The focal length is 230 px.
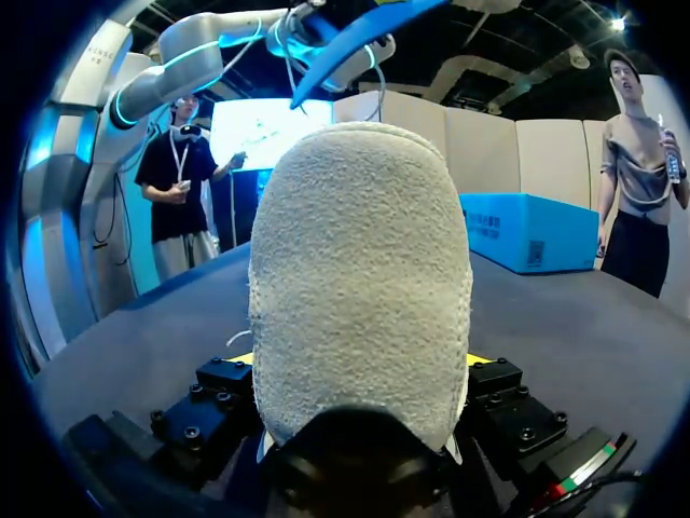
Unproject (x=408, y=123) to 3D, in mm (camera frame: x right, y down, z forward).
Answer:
(404, -1194, 1610)

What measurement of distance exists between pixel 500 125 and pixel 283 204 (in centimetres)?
253.1

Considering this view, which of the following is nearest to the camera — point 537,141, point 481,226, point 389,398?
point 389,398

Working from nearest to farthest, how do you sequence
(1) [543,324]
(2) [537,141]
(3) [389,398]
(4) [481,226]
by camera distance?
(3) [389,398] → (1) [543,324] → (4) [481,226] → (2) [537,141]

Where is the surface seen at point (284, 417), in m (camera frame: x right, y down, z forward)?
(-0.021, 0.042, 0.050)

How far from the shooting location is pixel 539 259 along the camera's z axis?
12.65 inches

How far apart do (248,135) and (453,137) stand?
177.3 centimetres

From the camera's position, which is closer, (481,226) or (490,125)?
(481,226)

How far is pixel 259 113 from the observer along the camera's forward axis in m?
1.39

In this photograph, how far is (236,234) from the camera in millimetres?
1710

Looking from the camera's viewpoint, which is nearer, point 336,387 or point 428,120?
point 336,387

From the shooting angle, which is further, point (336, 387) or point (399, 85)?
point (399, 85)

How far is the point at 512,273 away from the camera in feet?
1.10

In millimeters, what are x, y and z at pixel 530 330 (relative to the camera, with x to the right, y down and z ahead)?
(167, 64, 169)

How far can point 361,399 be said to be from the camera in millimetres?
47

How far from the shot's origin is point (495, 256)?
1.329ft

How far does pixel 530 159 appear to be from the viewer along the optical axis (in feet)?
5.14

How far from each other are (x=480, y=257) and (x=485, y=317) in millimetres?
285

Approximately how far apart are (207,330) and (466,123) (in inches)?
92.56

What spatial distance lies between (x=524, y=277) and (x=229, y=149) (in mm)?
1928

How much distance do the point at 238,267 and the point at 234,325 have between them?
24.0 cm

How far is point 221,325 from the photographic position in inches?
7.59

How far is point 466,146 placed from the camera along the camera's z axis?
1.73m
